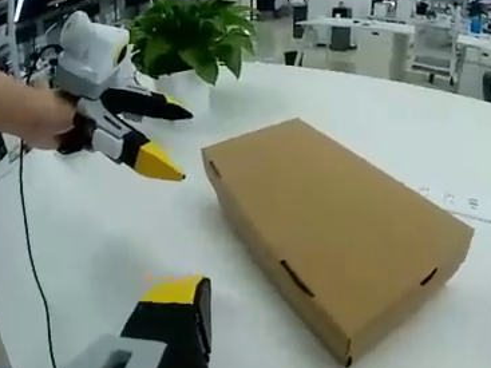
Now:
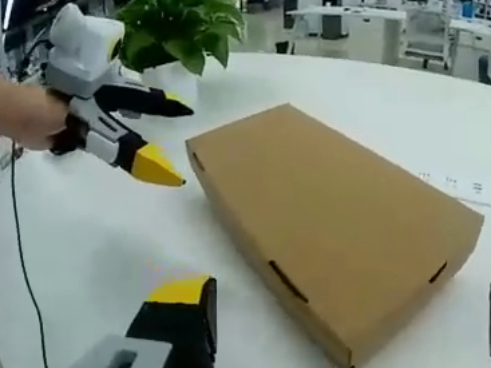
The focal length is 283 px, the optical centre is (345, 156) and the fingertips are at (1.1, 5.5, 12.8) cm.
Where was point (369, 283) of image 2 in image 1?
[367, 283]
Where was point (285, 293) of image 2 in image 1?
[292, 289]
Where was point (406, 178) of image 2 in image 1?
[403, 192]
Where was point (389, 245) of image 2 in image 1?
[386, 251]
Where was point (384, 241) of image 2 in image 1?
[382, 247]
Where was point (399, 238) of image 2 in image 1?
[395, 246]
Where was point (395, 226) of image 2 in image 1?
[392, 235]
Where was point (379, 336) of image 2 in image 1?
[374, 331]
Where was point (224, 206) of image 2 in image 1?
[239, 213]
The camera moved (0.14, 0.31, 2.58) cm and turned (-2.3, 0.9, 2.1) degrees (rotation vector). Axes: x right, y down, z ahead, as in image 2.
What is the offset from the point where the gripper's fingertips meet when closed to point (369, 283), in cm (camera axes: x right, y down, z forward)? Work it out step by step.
Match in image 1: (367, 283)
Lens distortion: too large to triangulate
Depth by eye ~ 16.1 cm
Right of the camera ~ 1.5 cm
Down from the camera ~ 7.8 cm
Offset = (right, down, depth) - fingertips = (1.5, 7.8, 16.1) - (1.1, 5.5, 12.8) = (0.4, 2.3, 3.3) cm
If I closed now, would that point be between the fingertips? no
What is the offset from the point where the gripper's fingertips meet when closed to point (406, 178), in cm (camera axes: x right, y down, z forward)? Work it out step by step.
Match in image 1: (403, 192)
Lens distortion: small
Without the rotation = (403, 192) rotated by (2.3, -0.9, -2.1) degrees = (399, 178)
Shift in x = 399 - 406 = -7 px, too small to triangulate
Depth by eye ~ 25.0 cm
Right of the camera = (x - centre x) * depth / focal length = (406 - 345) * 25.0 / 283 = 5.4 cm
Down from the camera = (y - centre y) * depth / focal length = (178 - 156) * 25.0 / 283 = 1.9 cm
Offset = (right, down, depth) - fingertips = (5.4, 1.9, 25.0) - (1.1, 5.5, 12.8) = (4.3, -3.6, 12.2) cm
If I closed now, would that point be between the fingertips? no
